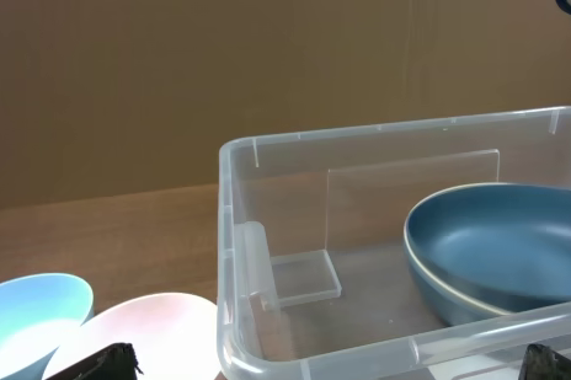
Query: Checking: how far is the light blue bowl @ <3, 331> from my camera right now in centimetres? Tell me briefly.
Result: I'd estimate 33.2cm.
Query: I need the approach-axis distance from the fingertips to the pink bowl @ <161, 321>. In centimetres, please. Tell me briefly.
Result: The pink bowl @ <161, 321> is 17.4cm ahead.
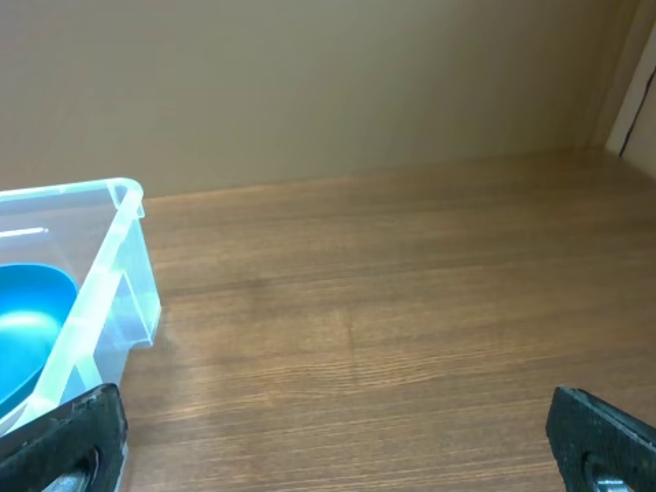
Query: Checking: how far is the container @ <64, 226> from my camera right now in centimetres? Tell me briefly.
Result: I'd estimate 41.6cm.
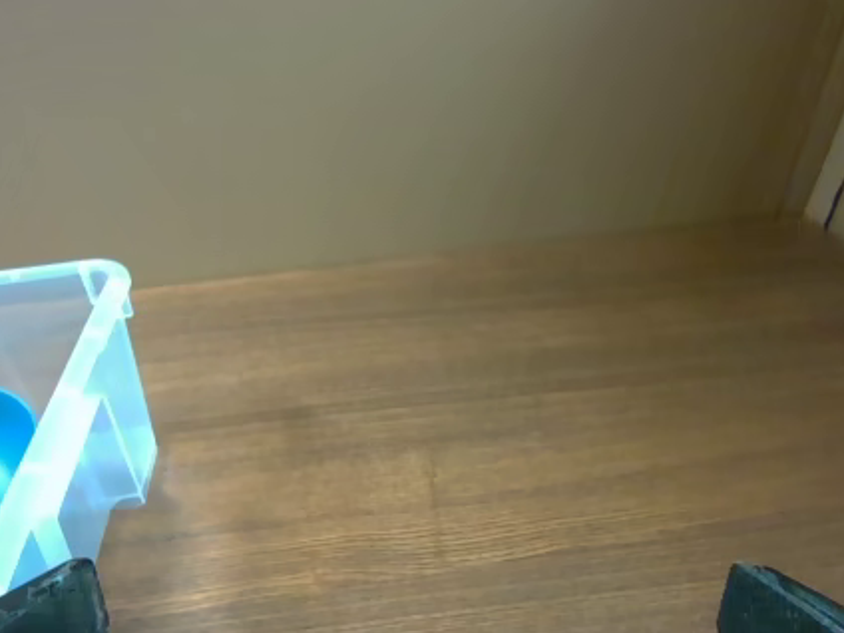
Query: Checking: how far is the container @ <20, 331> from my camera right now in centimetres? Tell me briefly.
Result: I'd estimate 41.7cm.
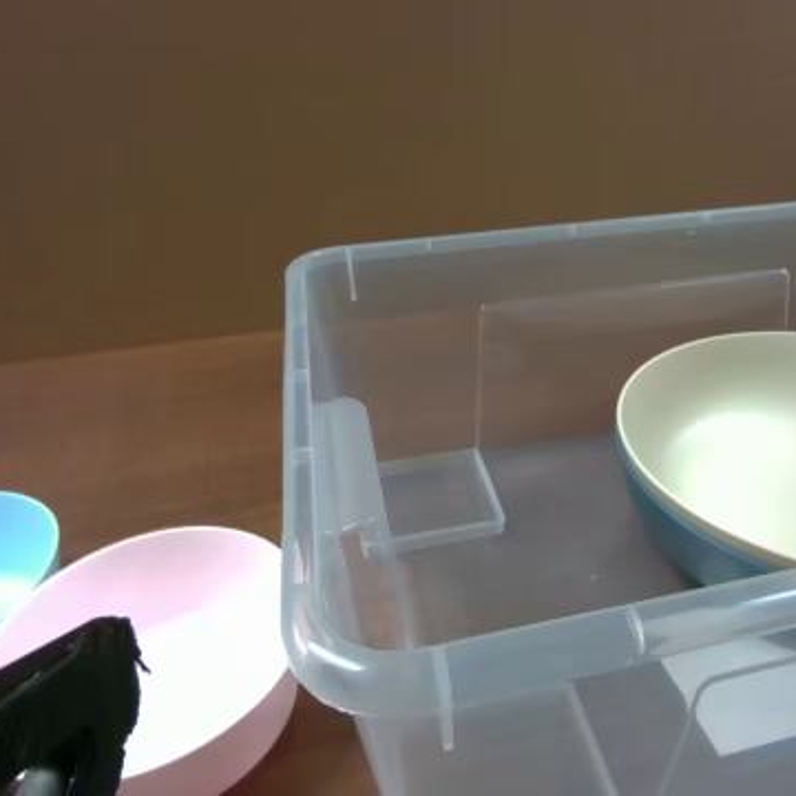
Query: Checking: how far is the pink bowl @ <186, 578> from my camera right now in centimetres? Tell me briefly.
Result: I'd estimate 31.2cm.
